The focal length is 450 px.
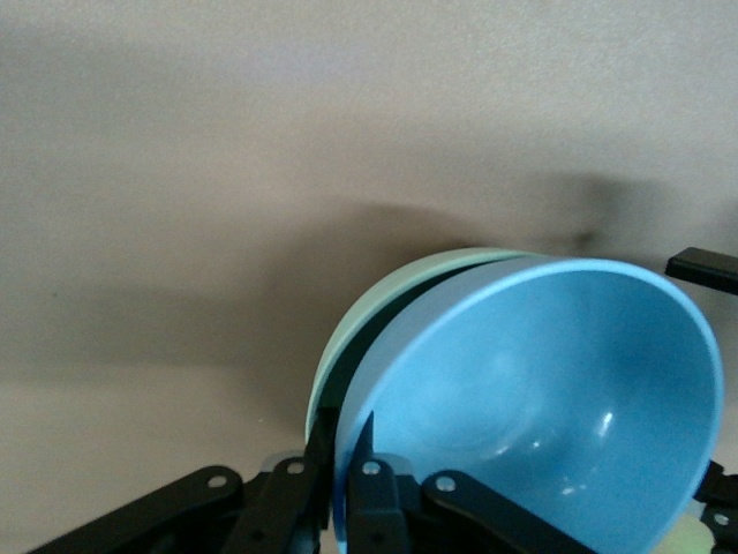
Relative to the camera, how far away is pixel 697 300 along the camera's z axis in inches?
9.14

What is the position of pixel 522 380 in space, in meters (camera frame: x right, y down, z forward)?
(0.060, 0.039, 0.177)

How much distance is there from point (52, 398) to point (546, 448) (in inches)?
8.86

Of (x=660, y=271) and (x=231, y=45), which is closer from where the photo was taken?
(x=231, y=45)

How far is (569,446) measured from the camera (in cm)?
17.5

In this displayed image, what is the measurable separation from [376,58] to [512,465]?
166 millimetres

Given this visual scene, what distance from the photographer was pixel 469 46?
164mm

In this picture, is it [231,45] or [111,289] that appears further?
[111,289]

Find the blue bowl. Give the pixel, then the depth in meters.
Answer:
(542, 391), 0.178 meters

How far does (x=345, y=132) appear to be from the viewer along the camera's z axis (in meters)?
0.17

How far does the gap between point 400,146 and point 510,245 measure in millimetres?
69

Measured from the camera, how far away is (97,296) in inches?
7.49

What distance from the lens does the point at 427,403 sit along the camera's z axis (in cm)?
17.3

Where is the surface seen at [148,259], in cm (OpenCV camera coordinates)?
(-9.4, -1.0, 18.6)

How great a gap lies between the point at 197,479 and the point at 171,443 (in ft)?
0.47

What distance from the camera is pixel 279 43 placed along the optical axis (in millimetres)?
155

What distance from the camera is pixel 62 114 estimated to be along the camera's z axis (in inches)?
6.19

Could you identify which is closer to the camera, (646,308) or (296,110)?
(646,308)

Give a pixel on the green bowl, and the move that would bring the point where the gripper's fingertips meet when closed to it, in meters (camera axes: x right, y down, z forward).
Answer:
(379, 312), offset (0.013, -0.051, -0.004)
